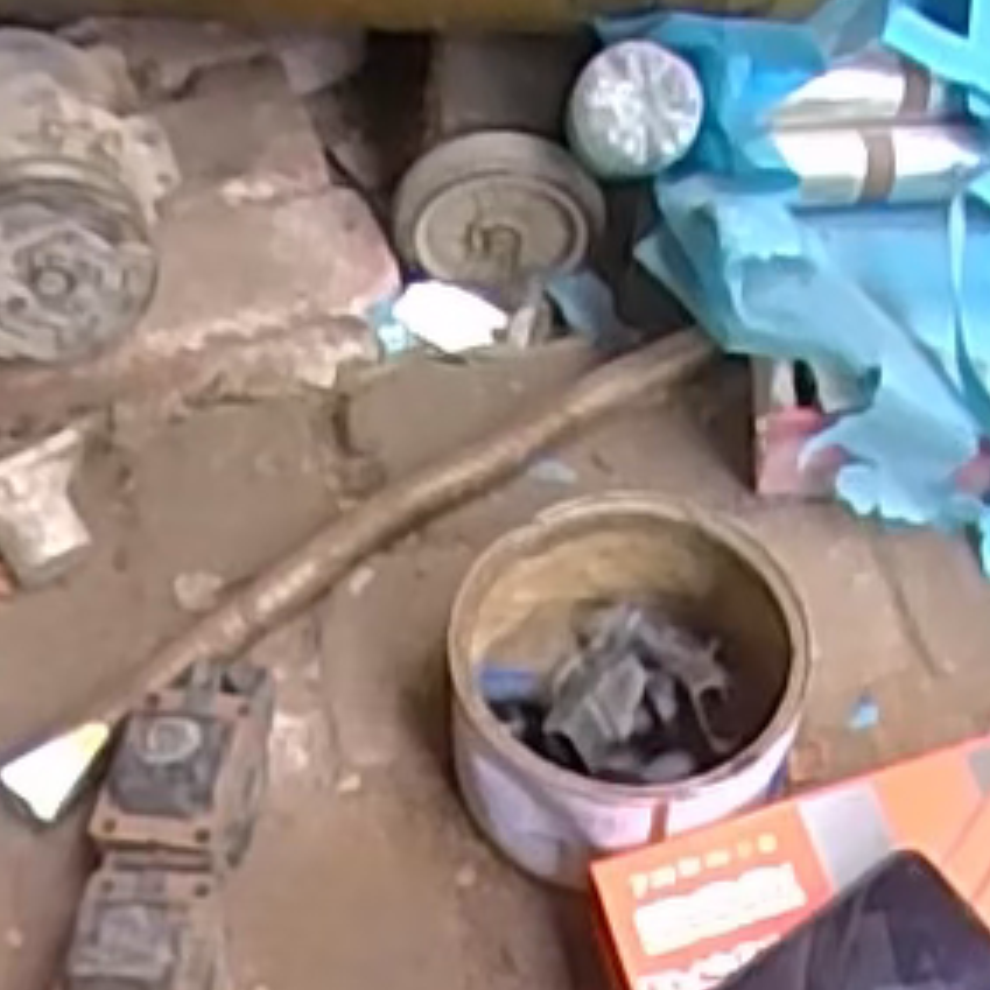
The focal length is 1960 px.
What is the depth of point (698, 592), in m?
0.83
